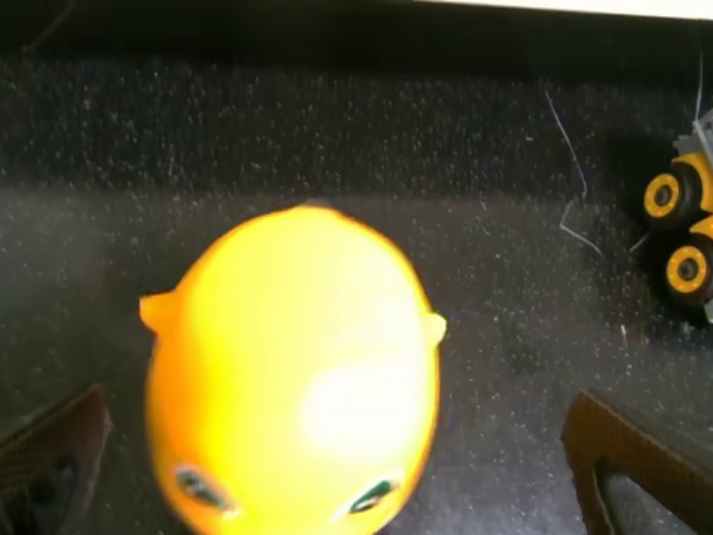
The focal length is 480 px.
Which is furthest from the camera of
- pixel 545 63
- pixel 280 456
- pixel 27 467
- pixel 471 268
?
pixel 545 63

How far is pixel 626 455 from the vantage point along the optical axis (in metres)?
0.083

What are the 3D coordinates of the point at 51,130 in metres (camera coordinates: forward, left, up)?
(0.253, 0.171, 0.077)

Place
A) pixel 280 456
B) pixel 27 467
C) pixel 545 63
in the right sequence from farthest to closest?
pixel 545 63, pixel 280 456, pixel 27 467

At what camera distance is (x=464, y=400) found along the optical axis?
0.728 ft

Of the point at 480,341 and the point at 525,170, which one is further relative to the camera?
the point at 525,170

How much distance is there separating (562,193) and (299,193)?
0.487 ft

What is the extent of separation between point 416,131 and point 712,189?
0.482 ft

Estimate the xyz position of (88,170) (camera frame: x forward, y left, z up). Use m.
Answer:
(0.246, 0.144, 0.053)

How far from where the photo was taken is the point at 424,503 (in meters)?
0.199

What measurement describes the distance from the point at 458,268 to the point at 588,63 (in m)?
0.192

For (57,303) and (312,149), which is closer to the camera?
(57,303)

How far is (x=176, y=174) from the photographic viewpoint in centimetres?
25.3

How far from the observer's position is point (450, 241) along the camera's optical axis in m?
0.259

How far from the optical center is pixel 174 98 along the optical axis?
0.905ft

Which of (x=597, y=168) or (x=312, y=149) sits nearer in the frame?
(x=312, y=149)

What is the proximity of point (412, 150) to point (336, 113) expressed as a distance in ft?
0.165

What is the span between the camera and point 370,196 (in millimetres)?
265

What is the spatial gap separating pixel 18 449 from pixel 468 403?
0.612ft

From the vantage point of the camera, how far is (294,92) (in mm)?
290

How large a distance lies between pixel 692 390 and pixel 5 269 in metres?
0.331

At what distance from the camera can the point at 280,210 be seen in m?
0.252

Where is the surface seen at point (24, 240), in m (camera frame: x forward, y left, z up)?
(0.222, 0.164, 0.014)
